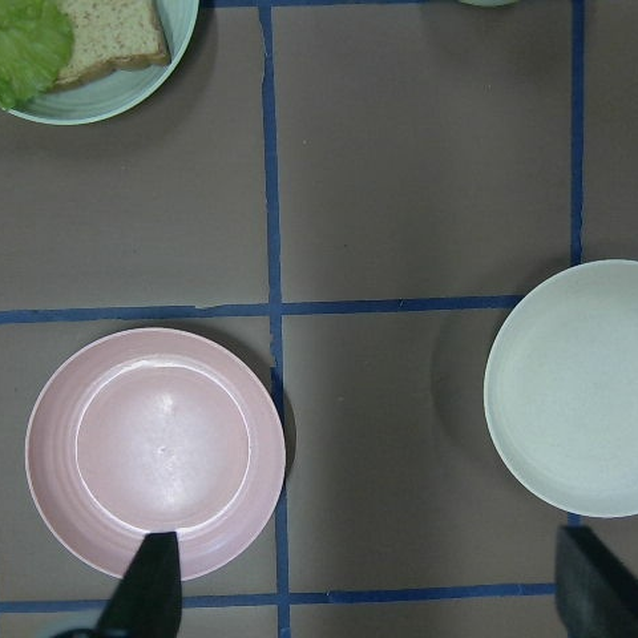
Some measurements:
Does moving the cream-white plate at (612,386) to the image centre require increasing its x-coordinate?
No.

To tow the pale pink plate at (156,451) toward the nearer side edge of the picture, do you pull it right?
No.

